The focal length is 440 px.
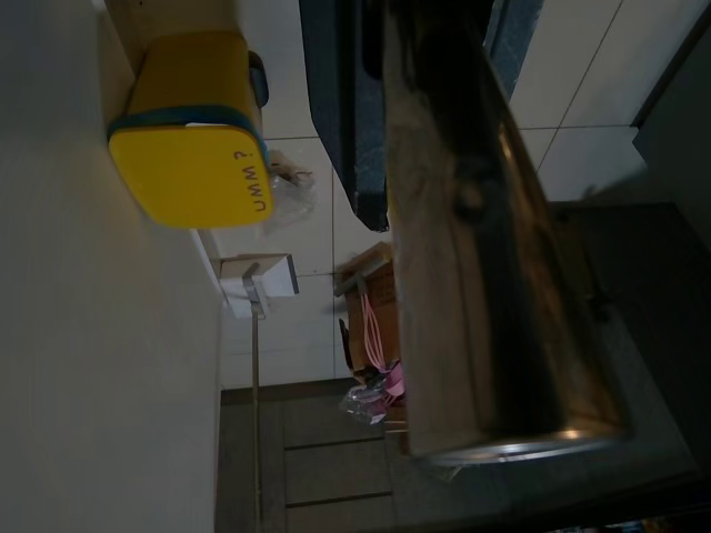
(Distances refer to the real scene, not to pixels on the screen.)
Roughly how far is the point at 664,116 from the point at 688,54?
118 millimetres

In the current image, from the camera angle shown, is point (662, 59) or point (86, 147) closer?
point (86, 147)

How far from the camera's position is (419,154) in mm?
66

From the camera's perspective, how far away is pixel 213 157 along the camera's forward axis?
650 mm

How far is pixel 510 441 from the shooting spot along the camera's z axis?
51 mm

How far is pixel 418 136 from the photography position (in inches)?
2.69

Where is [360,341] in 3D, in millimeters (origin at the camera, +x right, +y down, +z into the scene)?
(18, 184, 1205)

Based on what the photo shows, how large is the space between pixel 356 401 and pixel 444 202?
1.346 meters

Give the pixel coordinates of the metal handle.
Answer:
(477, 257)

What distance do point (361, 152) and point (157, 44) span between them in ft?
2.783

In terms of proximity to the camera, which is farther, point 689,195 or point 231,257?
point 231,257

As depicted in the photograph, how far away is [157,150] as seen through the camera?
0.628 m

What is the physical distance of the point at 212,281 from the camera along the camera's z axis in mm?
1158

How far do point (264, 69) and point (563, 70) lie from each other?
0.602 metres

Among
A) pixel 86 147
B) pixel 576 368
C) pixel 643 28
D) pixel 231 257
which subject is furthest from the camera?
pixel 231 257

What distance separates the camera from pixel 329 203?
1.116 m

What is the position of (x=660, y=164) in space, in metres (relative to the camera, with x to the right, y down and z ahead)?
(0.659, -0.235, 0.932)

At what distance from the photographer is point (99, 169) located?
2.011ft
